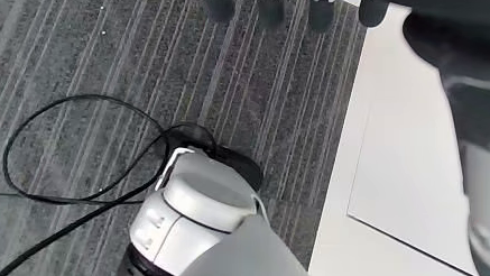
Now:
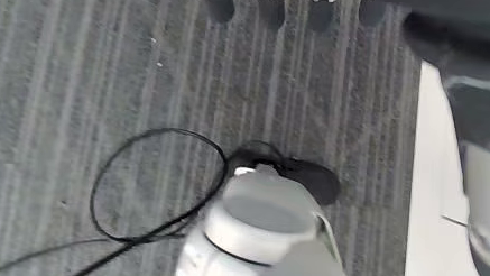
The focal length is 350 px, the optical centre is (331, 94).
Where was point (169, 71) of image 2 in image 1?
[113, 41]
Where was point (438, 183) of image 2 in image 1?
[350, 186]
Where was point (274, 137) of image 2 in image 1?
[208, 123]
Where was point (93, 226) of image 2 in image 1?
[4, 181]
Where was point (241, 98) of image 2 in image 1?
[182, 80]
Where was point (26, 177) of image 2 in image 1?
out of view
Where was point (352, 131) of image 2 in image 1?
[283, 130]
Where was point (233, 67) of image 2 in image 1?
[180, 50]
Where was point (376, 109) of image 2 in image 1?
[308, 113]
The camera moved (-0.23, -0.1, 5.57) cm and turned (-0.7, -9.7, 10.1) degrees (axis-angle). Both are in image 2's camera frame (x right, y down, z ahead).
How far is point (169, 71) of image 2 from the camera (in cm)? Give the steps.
Match in image 1: (113, 41)
Lens distortion: small
With the camera's turn undone = (113, 41) rotated by (0.7, 9.7, -10.1) degrees = (182, 72)
Parallax in x = 182 − 169 = 13 px
Pixels from centre = 182 − 331 = -149 px
Depth = (focal length × move right − pixels from centre × move ahead) ÷ parallax = (350 × (-0.23) − (-149) × 5.57) ÷ 13 = (-80.5 − (-829.93)) ÷ 13 = 749.43 ÷ 13 = 57.6 cm
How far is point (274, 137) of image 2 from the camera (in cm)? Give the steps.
Match in image 1: (208, 123)
Lens distortion: small
With the camera's turn undone = (208, 123) rotated by (0.7, 9.7, -10.1) degrees = (277, 133)
Parallax in y = 133 − 137 = -4 px, too small to triangulate
Depth ≈ 58.5 cm
